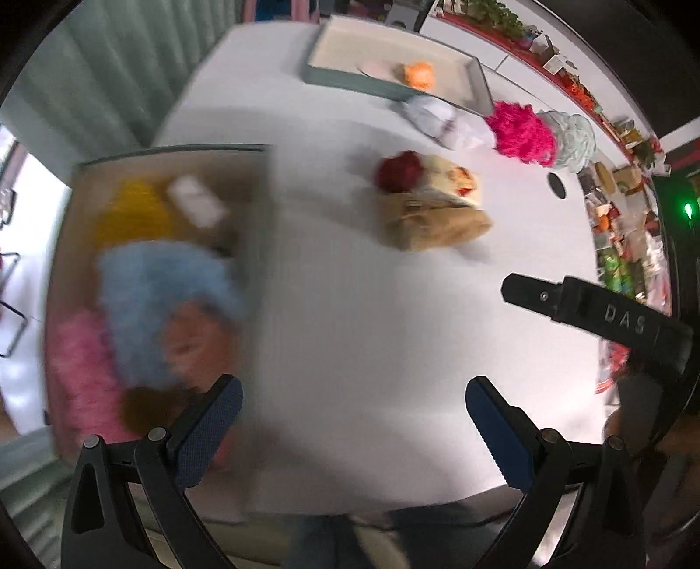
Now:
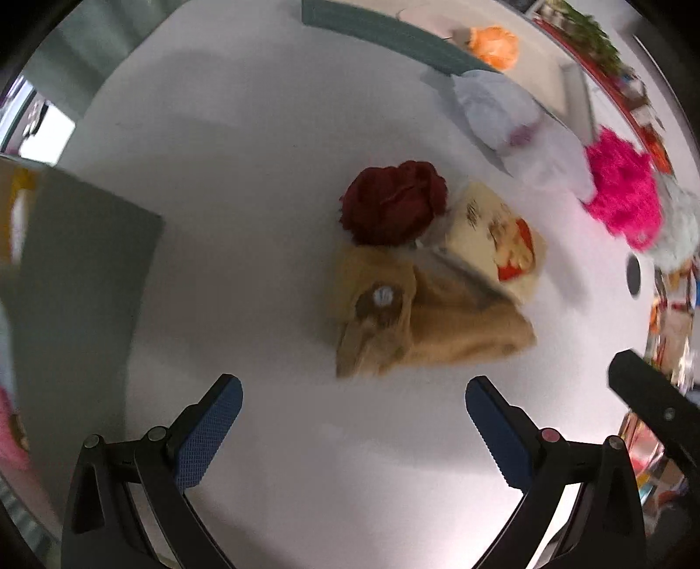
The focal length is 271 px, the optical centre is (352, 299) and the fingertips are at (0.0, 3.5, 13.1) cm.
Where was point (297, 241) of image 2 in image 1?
[356, 200]
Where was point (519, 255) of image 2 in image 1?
[465, 183]
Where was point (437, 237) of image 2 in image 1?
[423, 183]
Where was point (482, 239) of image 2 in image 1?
[445, 180]
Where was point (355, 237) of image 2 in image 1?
[386, 190]
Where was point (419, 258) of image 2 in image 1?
[418, 194]
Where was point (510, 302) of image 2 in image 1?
[470, 206]
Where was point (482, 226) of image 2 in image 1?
[442, 174]
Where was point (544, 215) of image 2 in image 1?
[475, 163]
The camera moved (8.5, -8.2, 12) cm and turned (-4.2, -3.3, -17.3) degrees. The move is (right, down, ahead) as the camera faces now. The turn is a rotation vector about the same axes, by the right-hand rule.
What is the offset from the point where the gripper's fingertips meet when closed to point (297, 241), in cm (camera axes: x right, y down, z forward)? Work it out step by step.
Match in image 1: (356, 200)
Lens distortion: small
Without the rotation = (356, 200) rotated by (4.2, 3.3, 17.3) degrees = (405, 185)
Shift in x = 405 − 297 = 108 px
Pixels from centre = 405 − 352 = 53 px
Depth = (focal length × move right − pixels from centre × move ahead) ÷ shift = (271 × 8.5 − 53 × 12) ÷ 108 = (2303.5 − 636) ÷ 108 = 1667.5 ÷ 108 = 15.4 cm
Right of the camera ≈ -3.3 cm
Down from the camera ≈ -3.4 cm
From the fingertips = (right, down, depth) − fingertips = (-3.3, -3.4, 15.4) − (0.0, 3.5, 13.1) = (-3.3, -6.9, 2.3) cm
If I closed now, would that point be between the fingertips? no
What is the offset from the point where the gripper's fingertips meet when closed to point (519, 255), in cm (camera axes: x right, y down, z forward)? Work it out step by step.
Match in image 1: (465, 183)
Lens distortion: too large to triangulate
Depth by eye ≈ 14.2 cm
Right of the camera ≈ 10.2 cm
Down from the camera ≈ -2.7 cm
From the fingertips = (right, down, depth) − fingertips = (10.2, -2.7, 14.2) − (0.0, 3.5, 13.1) = (10.2, -6.2, 1.1) cm
If I closed now, would that point be between the fingertips? no
